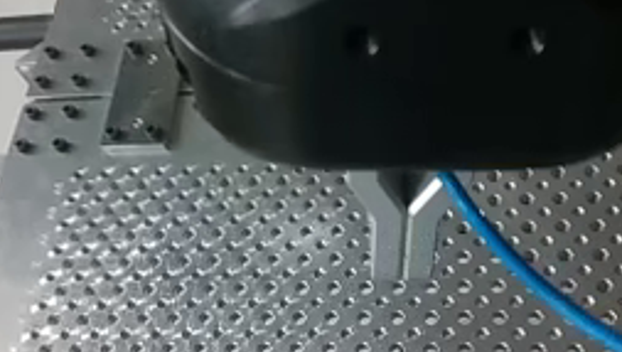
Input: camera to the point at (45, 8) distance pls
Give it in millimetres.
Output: roughly 692 millimetres
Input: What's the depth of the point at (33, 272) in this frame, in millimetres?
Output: roughly 506 millimetres
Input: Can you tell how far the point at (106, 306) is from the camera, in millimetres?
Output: roughly 482 millimetres
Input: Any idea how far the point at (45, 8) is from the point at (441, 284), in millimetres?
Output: roughly 454 millimetres
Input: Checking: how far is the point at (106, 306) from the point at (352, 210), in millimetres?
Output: roughly 169 millimetres
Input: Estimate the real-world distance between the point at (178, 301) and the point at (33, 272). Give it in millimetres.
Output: roughly 108 millimetres
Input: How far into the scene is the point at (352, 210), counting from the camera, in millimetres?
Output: roughly 484 millimetres
